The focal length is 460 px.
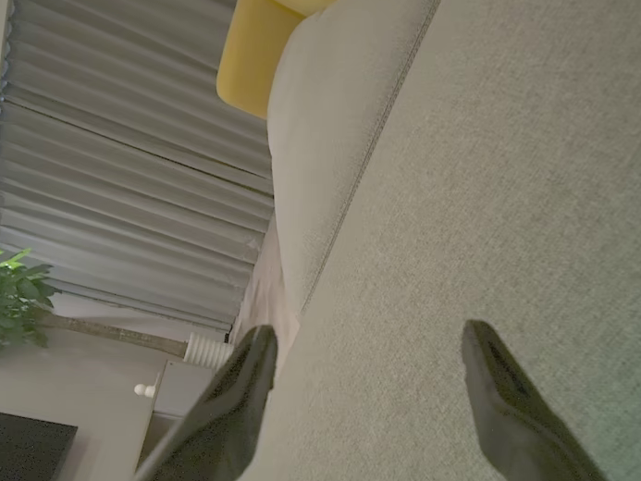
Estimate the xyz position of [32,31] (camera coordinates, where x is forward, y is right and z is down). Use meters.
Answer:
(3.415, -1.932, -1.394)

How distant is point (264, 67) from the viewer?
276.4 centimetres

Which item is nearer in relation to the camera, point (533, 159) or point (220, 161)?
point (533, 159)

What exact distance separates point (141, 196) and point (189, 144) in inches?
22.69

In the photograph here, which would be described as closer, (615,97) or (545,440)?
(545,440)

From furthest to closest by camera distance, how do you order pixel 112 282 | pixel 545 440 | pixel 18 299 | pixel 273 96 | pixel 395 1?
pixel 112 282 > pixel 18 299 > pixel 273 96 > pixel 395 1 > pixel 545 440

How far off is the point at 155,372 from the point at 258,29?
2.49 meters

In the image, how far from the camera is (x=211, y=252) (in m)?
4.06

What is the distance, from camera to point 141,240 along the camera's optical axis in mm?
3972

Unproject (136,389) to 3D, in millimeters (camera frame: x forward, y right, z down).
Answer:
(3168, -1271, 1035)

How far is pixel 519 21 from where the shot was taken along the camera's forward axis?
9.01 inches

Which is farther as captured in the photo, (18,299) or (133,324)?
(133,324)

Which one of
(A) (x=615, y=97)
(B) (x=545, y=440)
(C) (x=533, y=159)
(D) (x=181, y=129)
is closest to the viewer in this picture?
(B) (x=545, y=440)

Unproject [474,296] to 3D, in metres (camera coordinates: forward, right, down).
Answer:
(0.188, 0.065, 0.024)

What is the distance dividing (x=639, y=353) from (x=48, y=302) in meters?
3.72

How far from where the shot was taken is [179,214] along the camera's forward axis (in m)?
3.92

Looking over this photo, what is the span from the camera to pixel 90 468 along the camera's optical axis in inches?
104.10

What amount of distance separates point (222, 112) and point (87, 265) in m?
1.72

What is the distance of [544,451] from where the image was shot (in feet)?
0.21

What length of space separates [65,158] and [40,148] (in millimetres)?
177

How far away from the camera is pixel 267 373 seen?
0.308ft

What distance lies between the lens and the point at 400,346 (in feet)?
0.75

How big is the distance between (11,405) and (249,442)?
11.496 feet
